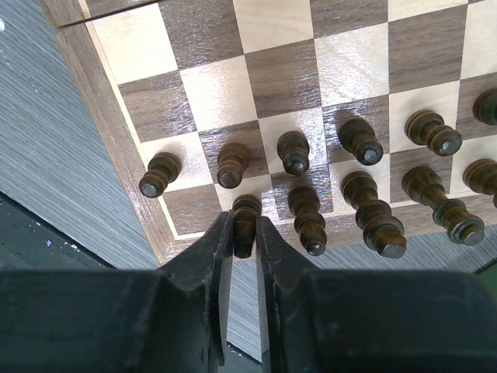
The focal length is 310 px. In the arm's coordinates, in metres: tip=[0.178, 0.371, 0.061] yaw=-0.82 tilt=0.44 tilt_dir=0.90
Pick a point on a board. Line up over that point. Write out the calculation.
Board: at (180, 78)
Going straight down, the gripper lands at: (243, 222)
Offset right in the picture ≈ -0.031 m
Offset up in the picture ≈ 0.065 m
Picture right, in the arm's axes = (cos(yaw), sin(yaw)) = (cos(-0.82), sin(-0.82)) = (0.682, -0.731)
Picture up, in the arm's axes = (-sin(yaw), cos(yaw)) = (0.731, 0.682)
Move = offset right · picture right + offset up · picture up = -0.031 · (0.682, -0.731) + 0.065 · (0.731, 0.682) = (0.026, 0.067) m
New position = tip + move = (0.178, 0.371) + (0.026, 0.067) = (0.204, 0.438) m
Distance to move = √(0.026² + 0.067²) = 0.072 m
Lined up already (within 0.02 m)? 0.072 ≥ 0.02, so no
